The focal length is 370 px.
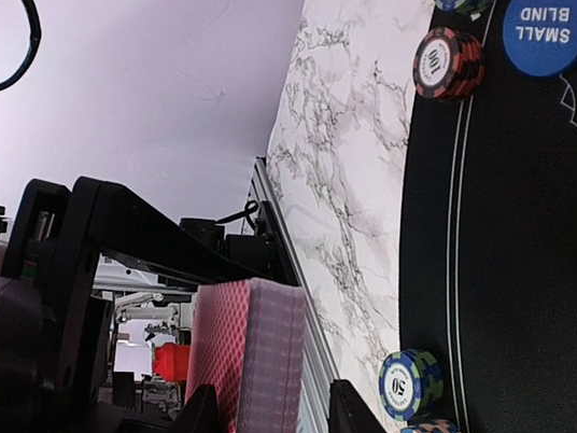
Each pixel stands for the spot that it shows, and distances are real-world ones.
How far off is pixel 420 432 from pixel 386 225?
5.45 inches

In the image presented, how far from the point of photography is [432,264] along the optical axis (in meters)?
0.196

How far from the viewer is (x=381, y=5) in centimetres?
26.1

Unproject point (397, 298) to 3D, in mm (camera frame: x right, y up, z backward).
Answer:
(71, -53, -229)

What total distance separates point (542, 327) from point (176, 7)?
55.7cm

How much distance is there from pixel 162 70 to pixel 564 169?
1.797 feet

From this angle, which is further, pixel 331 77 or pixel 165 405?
pixel 165 405

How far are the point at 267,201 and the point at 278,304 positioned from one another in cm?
46.9

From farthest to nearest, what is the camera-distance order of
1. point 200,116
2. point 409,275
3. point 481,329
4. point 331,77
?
point 200,116 > point 331,77 > point 409,275 > point 481,329

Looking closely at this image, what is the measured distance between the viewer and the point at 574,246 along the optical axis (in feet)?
0.369

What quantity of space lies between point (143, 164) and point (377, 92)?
477 millimetres

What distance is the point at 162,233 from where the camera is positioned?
0.114 m

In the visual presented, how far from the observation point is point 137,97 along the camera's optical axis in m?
0.540

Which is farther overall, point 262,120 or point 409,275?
point 262,120

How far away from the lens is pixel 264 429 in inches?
3.12

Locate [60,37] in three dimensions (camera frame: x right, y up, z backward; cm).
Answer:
(-34.5, 27.4, -44.6)

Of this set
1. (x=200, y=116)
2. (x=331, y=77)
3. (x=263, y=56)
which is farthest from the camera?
(x=200, y=116)

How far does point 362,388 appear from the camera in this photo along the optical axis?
255mm

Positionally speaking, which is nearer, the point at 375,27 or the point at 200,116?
the point at 375,27

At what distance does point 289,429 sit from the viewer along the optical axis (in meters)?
0.082

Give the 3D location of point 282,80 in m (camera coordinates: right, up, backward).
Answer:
(-0.008, 0.218, -0.569)

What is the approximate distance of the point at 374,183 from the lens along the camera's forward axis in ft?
0.884

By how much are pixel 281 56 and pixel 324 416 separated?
493 mm
